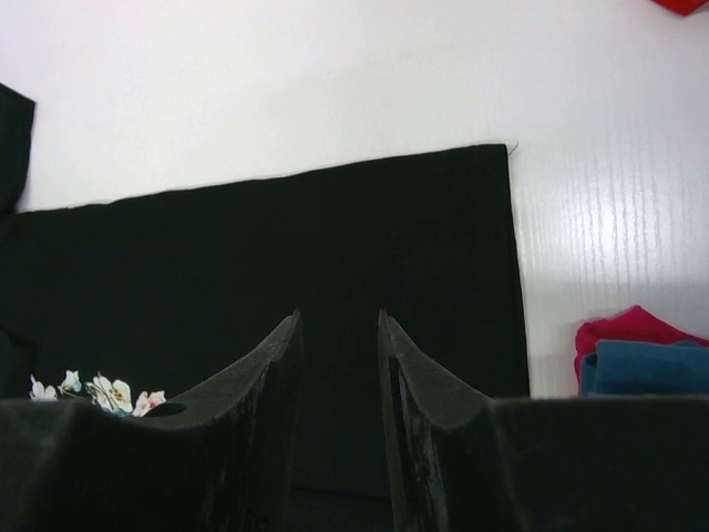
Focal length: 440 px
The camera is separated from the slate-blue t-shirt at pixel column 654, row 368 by 0.179 m.
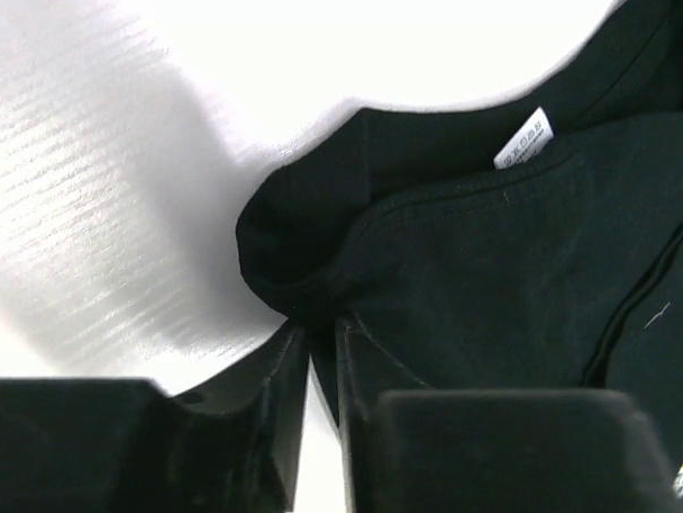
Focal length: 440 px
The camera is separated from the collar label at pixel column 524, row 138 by 0.157 m.
